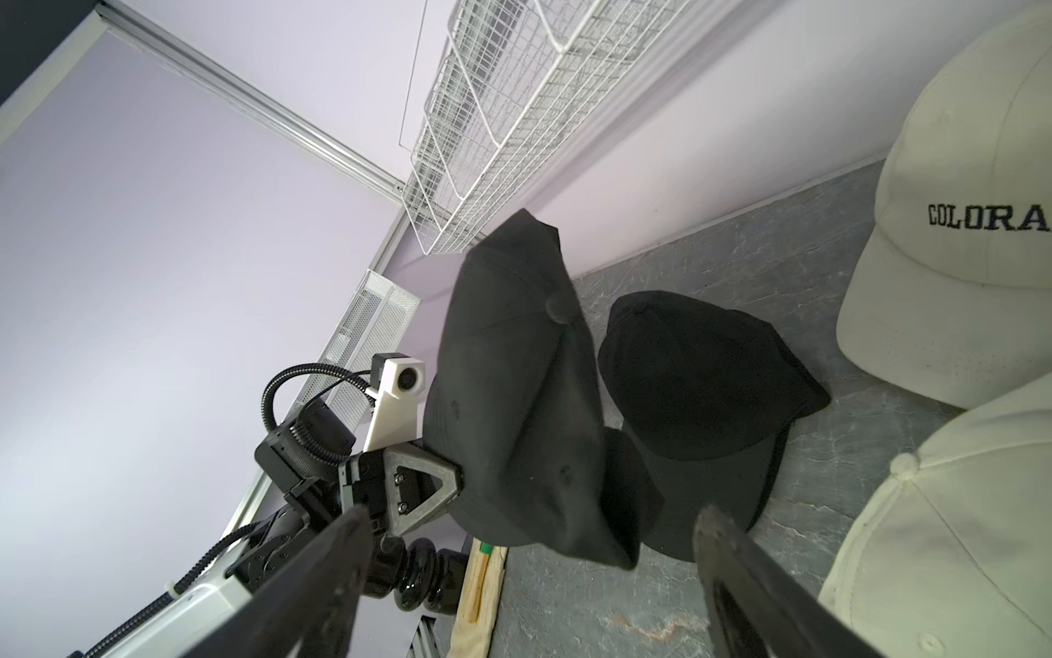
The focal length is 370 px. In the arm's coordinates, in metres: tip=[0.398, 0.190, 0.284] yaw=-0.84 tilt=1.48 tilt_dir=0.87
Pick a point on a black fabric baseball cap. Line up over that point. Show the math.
Black fabric baseball cap: pixel (513, 398)
Spot straight below the gripper: below the picture
Offset right in the picture: about -0.029 m
Offset up in the picture: about 0.070 m
Picture right, in the arm's axes = (cos(yaw), sin(yaw)) = (cos(-0.84), sin(-0.84)) = (0.667, -0.745)
Picture up, in the arm's axes = (-sin(yaw), cos(yaw)) = (0.745, 0.667)
Move = offset right * picture right + offset up * picture up = -0.029 * (0.667, -0.745) + 0.070 * (0.745, 0.667) = (0.033, 0.068) m
Goal = tip + move = (0.398, 0.190) + (0.033, 0.068) = (0.431, 0.258) m
Distance to move = sqrt(0.033^2 + 0.068^2) = 0.076 m
Lined up to begin with (within 0.02 m)? 0.076 >= 0.02, so no
